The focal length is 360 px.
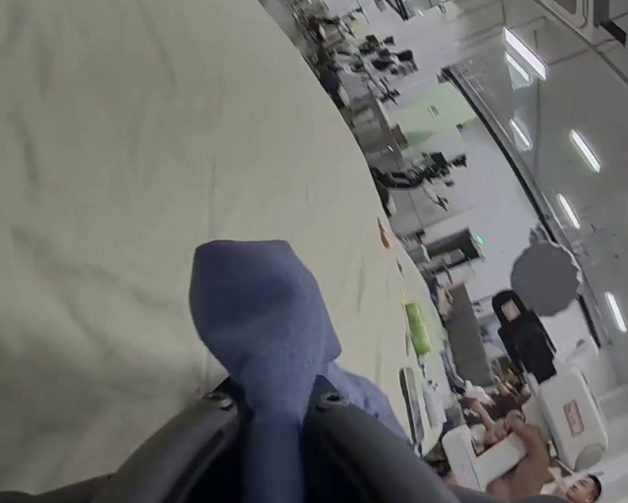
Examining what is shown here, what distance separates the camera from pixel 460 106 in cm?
536.3

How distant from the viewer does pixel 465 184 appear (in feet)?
16.892

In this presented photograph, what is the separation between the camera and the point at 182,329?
216 millimetres

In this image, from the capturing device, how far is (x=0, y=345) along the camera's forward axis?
0.346 ft

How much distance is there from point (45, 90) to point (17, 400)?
0.570 ft

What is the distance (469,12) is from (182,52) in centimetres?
798.0

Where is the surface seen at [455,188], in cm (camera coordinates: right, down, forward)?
(217.9, -93.7, 517.7)

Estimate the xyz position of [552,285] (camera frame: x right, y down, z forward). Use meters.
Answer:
(2.606, 0.408, 3.362)

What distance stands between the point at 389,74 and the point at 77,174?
5.472m

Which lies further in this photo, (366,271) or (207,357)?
(366,271)

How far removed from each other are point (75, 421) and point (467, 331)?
153.79 inches

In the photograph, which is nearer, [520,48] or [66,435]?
[66,435]

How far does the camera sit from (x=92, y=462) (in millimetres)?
126

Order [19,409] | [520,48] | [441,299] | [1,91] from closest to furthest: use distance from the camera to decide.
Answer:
[19,409] < [1,91] < [441,299] < [520,48]

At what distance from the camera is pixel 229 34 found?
508mm

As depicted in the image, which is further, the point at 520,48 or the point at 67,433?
the point at 520,48

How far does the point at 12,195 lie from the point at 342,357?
16.28 inches

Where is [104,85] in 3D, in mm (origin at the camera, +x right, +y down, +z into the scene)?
(-151, -119, 209)

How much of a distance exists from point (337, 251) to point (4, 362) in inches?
20.79

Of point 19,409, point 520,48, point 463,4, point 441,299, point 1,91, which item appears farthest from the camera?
point 463,4

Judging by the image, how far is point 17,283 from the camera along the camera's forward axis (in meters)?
0.122

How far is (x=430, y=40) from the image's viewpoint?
635.5 centimetres

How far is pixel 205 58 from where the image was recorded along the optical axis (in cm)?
38.7
